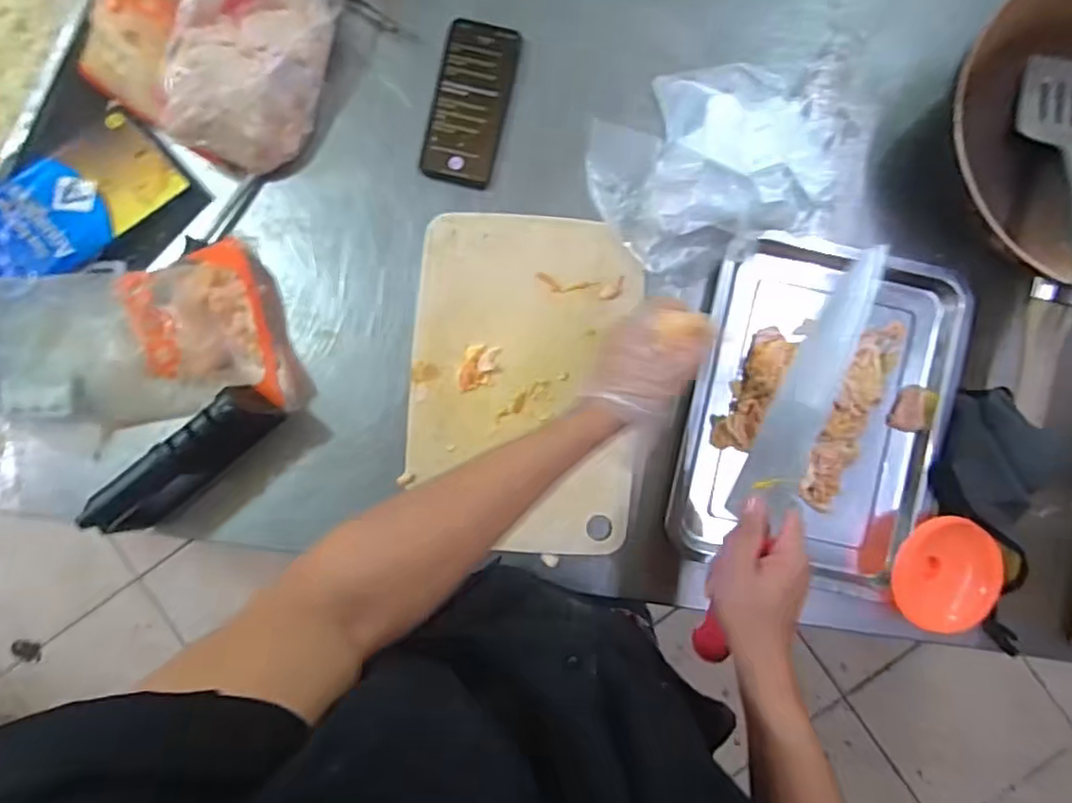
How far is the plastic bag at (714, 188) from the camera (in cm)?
62.6
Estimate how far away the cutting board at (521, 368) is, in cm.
65.2
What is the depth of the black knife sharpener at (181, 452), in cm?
61.1
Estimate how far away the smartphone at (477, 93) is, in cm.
65.9
